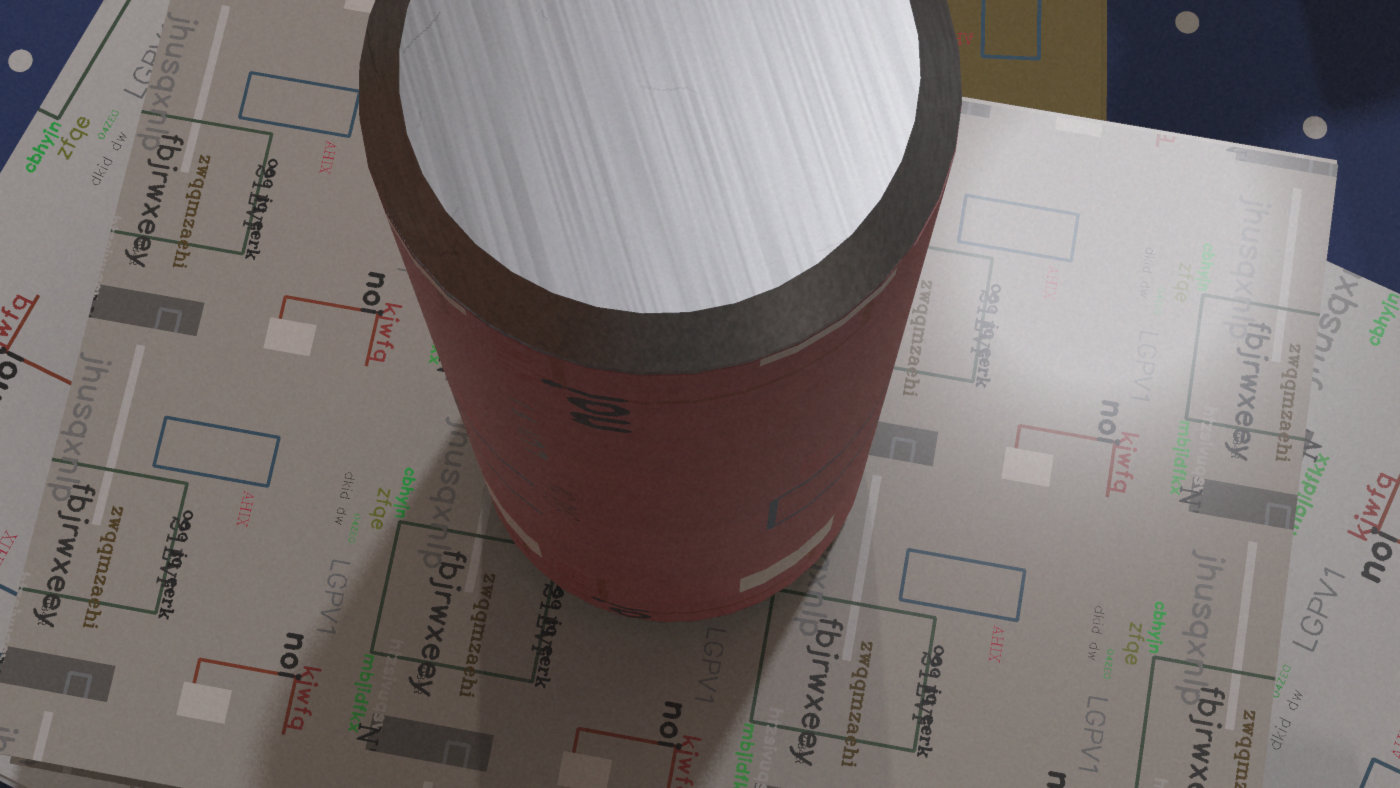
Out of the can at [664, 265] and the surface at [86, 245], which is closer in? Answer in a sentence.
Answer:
Pretty sure it's the can at [664, 265].
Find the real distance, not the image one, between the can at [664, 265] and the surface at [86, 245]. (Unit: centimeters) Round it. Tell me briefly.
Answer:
About 22 cm apart.
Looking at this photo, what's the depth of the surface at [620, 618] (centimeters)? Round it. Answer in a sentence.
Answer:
The surface at [620, 618] sits about 33 cm away.
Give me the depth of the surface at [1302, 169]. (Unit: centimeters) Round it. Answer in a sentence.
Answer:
That's 35 cm.
